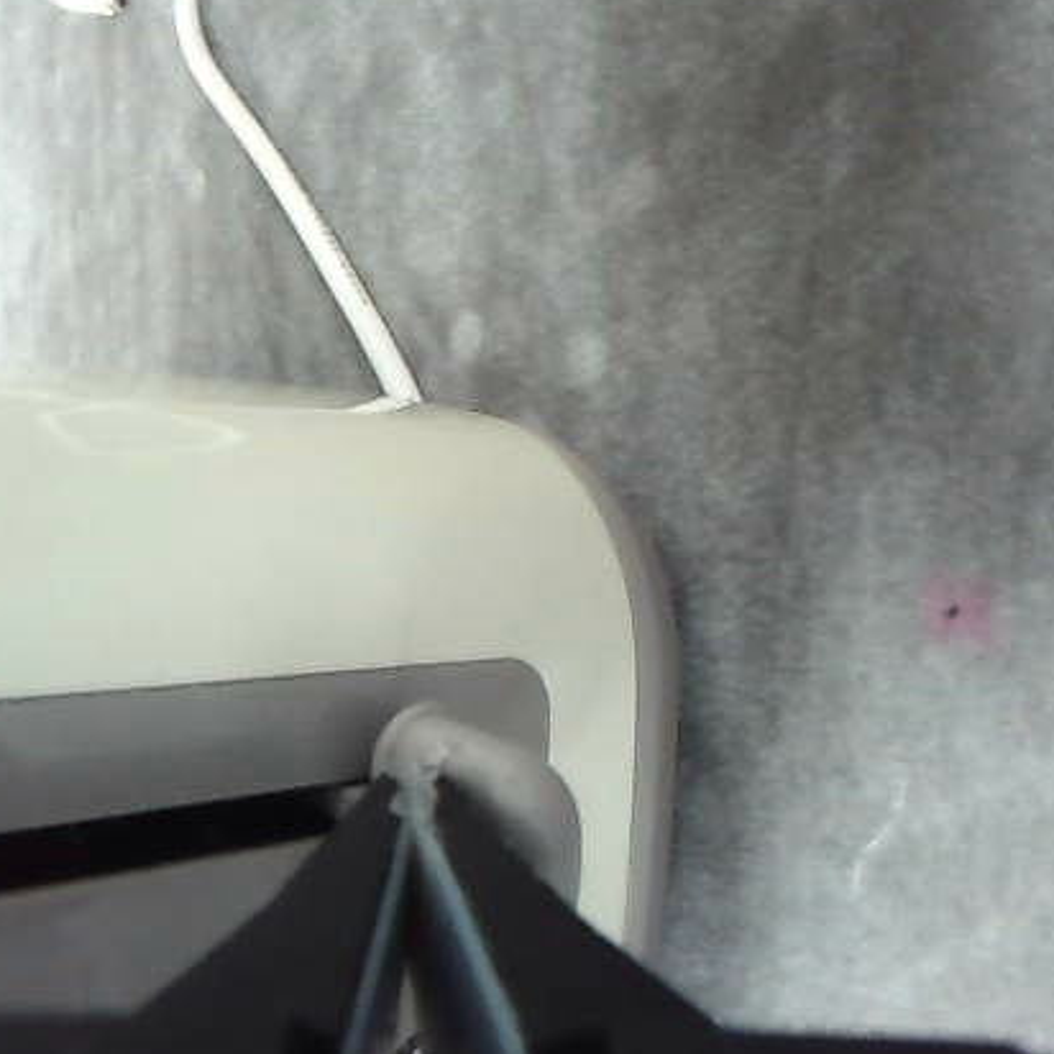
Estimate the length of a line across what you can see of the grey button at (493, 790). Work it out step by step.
Real span: about 2.9 cm
Endpoints: (388, 724), (581, 845)
Span in the image = sqrt((581 - 388)^2 + (845 - 724)^2) = 228 px
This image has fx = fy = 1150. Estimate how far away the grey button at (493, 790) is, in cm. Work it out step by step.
Depth = focal length * real span / span in the image = 1150 * 2.9 / 228 = 14.6 cm
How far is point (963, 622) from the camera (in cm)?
16.5
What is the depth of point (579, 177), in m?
0.22
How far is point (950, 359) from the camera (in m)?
0.17
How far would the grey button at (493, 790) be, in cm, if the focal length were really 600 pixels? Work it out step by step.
Depth = focal length * real span / span in the image = 600 * 2.9 / 228 = 7.6 cm
